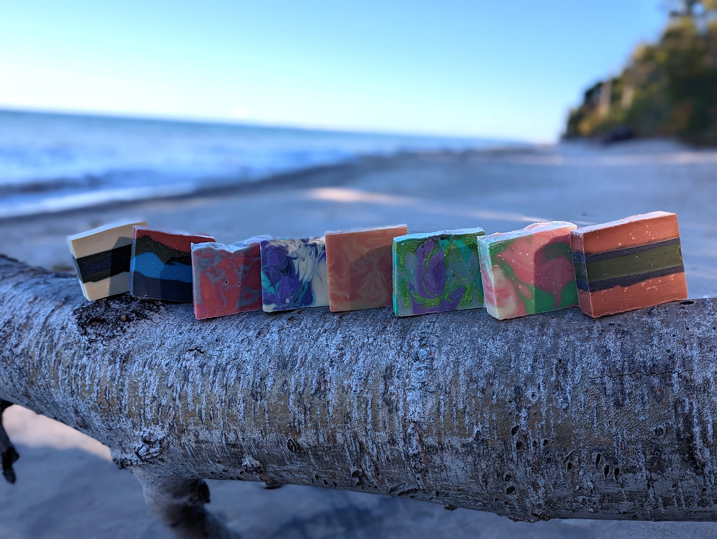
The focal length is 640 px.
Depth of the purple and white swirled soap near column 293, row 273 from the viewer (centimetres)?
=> I'd say 56.1 centimetres.
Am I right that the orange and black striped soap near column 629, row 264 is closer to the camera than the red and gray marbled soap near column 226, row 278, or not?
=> Yes
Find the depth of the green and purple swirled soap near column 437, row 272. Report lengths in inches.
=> Around 20.8 inches.
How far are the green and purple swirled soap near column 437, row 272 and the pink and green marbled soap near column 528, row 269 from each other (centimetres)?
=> Straight line: 7.4 centimetres.
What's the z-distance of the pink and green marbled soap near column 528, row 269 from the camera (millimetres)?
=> Somewhere near 498 millimetres.
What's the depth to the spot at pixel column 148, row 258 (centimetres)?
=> It's about 58.4 centimetres away.
